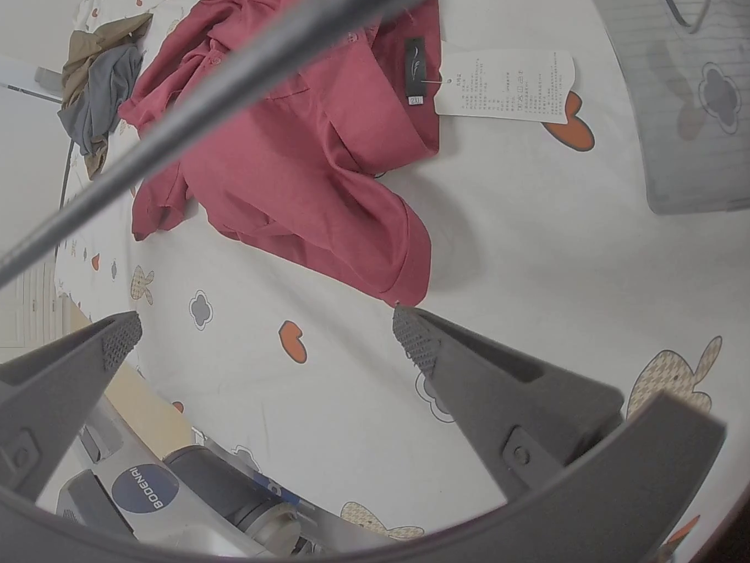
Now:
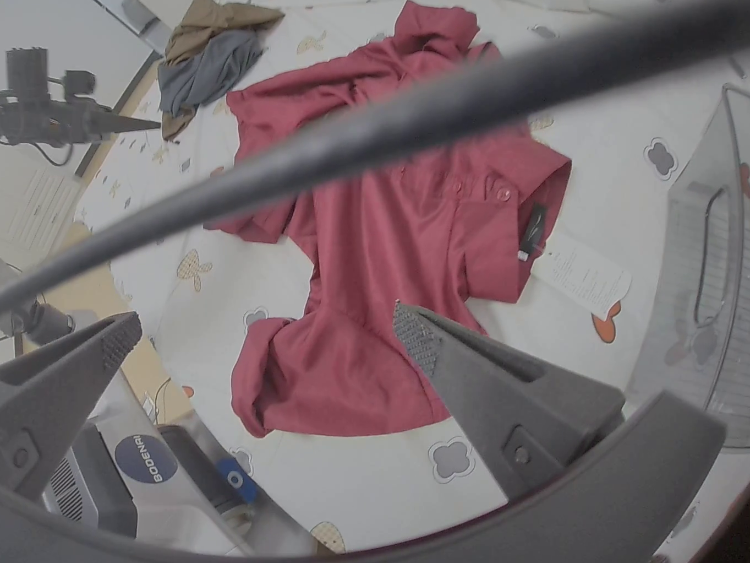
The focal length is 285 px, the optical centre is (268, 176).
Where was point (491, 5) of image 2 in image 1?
out of view
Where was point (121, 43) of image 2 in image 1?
[46, 116]
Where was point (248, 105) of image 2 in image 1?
[137, 108]
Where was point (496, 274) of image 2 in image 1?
[385, 130]
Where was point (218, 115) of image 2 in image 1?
[123, 133]
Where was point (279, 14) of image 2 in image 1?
[148, 16]
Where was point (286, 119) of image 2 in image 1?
[159, 101]
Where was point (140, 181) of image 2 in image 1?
[88, 229]
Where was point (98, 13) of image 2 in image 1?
[13, 97]
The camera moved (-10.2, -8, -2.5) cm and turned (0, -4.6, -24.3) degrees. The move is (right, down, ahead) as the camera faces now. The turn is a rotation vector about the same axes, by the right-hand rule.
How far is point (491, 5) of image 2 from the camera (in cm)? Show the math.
Match in image 1: out of view, so can't triangulate
Depth ≈ 35.2 cm
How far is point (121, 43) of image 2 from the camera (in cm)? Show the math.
Match in image 1: (46, 116)
Lens distortion: too large to triangulate
Depth ≈ 294.5 cm
